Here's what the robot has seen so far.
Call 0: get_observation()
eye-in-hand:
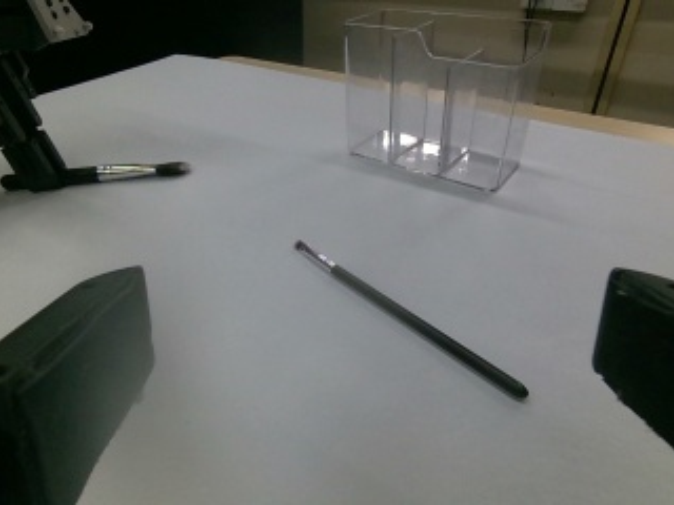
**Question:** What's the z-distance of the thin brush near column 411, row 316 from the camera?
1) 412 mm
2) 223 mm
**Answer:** 2) 223 mm

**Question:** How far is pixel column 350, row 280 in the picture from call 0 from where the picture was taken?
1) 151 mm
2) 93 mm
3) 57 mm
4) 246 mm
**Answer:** 4) 246 mm

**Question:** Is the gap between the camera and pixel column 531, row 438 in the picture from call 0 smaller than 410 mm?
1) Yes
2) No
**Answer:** 1) Yes

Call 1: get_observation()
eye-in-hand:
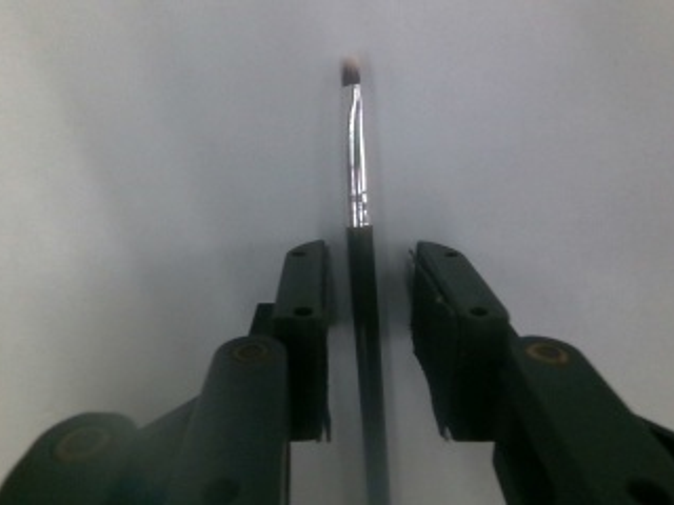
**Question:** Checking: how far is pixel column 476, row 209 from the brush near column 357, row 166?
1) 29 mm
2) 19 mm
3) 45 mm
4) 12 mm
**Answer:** 1) 29 mm

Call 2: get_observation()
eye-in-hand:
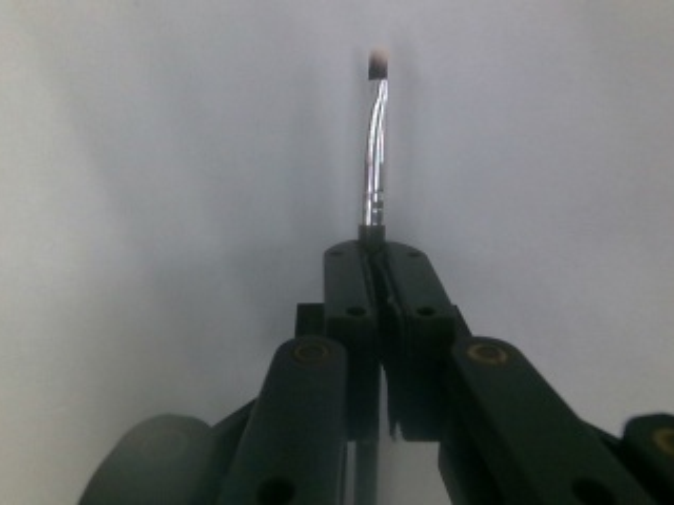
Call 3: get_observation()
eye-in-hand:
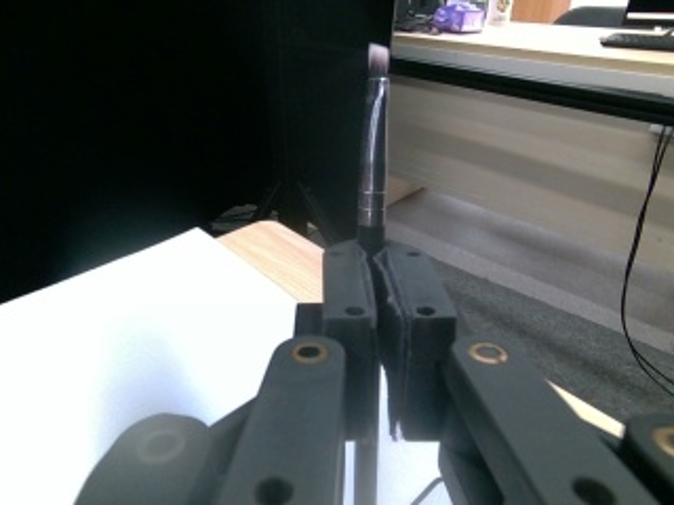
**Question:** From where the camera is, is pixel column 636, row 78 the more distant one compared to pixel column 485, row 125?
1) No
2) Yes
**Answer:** 1) No

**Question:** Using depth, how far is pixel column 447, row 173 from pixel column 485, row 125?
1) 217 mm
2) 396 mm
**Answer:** 1) 217 mm

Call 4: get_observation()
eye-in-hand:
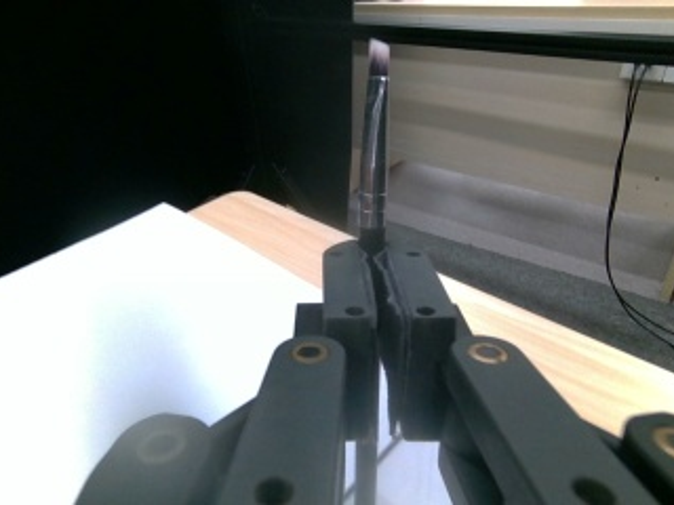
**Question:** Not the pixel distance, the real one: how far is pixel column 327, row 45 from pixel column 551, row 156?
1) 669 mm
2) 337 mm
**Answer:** 1) 669 mm

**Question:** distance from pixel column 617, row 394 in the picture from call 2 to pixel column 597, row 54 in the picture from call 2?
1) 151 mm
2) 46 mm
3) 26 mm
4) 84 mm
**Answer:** 4) 84 mm

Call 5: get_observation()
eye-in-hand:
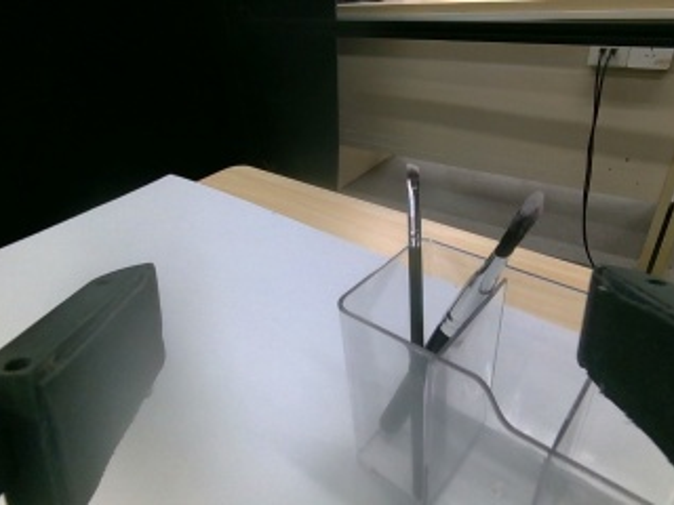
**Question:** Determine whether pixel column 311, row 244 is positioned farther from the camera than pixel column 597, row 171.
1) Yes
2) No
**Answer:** 2) No

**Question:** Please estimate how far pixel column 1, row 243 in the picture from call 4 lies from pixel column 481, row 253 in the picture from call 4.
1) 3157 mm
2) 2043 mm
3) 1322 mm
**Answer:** 3) 1322 mm

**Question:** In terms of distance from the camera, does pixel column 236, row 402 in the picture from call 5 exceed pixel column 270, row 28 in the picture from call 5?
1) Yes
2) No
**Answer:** 2) No

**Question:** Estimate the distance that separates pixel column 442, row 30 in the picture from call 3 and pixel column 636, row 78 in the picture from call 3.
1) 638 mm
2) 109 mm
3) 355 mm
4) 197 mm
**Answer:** 1) 638 mm

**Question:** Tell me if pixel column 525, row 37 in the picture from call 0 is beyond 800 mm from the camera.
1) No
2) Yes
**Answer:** 1) No

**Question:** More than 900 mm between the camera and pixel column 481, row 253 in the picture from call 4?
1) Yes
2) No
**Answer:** 1) Yes

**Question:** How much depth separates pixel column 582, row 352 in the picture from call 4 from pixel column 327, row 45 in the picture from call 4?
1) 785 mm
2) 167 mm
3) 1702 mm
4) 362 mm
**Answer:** 1) 785 mm

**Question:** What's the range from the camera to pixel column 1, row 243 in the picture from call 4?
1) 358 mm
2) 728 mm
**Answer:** 2) 728 mm

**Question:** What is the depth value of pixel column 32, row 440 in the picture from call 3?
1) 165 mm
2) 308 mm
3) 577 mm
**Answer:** 2) 308 mm

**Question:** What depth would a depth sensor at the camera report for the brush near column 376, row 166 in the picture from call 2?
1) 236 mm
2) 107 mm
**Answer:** 2) 107 mm

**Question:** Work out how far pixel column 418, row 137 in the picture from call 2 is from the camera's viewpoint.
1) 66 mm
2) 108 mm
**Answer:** 2) 108 mm

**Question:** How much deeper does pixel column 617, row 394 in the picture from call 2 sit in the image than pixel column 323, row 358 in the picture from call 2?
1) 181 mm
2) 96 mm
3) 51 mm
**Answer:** 3) 51 mm

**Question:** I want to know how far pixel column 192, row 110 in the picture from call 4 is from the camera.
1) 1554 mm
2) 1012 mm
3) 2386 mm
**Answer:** 2) 1012 mm

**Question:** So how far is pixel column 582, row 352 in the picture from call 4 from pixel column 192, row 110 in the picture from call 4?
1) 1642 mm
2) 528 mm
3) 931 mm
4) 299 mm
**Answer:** 3) 931 mm

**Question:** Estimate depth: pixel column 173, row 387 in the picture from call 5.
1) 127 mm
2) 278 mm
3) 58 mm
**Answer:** 2) 278 mm

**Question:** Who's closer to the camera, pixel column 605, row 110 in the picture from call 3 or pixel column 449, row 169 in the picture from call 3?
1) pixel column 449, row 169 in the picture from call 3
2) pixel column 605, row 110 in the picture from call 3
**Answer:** 2) pixel column 605, row 110 in the picture from call 3

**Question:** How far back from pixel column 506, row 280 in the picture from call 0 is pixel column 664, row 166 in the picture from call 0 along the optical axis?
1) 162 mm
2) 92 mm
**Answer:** 2) 92 mm

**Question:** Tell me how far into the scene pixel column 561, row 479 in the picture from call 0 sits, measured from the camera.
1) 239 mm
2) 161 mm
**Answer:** 2) 161 mm

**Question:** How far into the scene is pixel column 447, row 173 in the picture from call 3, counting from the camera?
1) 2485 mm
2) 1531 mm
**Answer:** 2) 1531 mm

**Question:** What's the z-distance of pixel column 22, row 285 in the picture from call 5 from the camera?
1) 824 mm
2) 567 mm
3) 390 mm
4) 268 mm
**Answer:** 3) 390 mm

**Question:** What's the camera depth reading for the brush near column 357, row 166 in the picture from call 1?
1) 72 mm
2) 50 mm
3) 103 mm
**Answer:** 3) 103 mm

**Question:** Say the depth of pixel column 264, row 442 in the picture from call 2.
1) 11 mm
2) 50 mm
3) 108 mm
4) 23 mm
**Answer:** 2) 50 mm

